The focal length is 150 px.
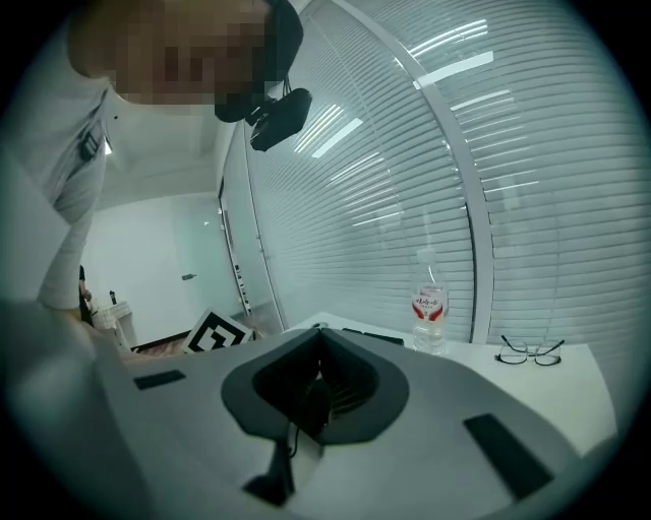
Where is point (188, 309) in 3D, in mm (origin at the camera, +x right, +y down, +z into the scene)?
(-2353, 887, 2029)

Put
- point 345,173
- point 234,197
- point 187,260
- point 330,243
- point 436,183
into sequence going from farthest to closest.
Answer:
point 187,260, point 234,197, point 330,243, point 345,173, point 436,183

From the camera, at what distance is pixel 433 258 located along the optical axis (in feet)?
0.744

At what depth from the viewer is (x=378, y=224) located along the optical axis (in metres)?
0.409

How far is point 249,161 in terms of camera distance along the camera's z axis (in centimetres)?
96.8

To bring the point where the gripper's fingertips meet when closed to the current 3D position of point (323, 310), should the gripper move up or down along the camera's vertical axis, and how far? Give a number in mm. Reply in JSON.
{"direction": "down", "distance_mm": 192}

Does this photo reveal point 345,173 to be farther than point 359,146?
Yes

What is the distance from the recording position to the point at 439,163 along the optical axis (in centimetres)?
25.9

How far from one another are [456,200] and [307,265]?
59.2 cm

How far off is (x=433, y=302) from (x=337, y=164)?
1.548 feet

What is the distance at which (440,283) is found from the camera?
21.8cm

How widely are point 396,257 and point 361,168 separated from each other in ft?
0.894

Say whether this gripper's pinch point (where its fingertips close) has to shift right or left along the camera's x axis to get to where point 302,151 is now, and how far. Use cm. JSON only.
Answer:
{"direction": "left", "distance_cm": 9.2}

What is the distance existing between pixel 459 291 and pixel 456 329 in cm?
10.5

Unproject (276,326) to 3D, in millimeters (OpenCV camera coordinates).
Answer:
(-456, 628, 1288)

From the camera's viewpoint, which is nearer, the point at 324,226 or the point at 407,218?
the point at 407,218

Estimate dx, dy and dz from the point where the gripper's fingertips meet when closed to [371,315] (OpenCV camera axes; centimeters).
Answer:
(16.1, 14.5, 38.7)

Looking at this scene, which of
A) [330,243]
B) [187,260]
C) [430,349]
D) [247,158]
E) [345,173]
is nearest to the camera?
[430,349]

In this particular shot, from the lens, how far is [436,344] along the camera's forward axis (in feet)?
0.742

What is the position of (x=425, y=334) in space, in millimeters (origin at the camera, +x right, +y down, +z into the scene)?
(180, 140, 233)

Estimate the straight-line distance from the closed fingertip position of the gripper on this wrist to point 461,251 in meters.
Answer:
0.350

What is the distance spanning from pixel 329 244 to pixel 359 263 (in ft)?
0.478

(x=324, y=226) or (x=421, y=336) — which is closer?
(x=421, y=336)

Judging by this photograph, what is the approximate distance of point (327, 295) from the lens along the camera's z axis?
25.50 inches

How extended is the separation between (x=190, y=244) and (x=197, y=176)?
1.407m

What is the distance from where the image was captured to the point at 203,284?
7.426ft

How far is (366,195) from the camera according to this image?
1.356 feet
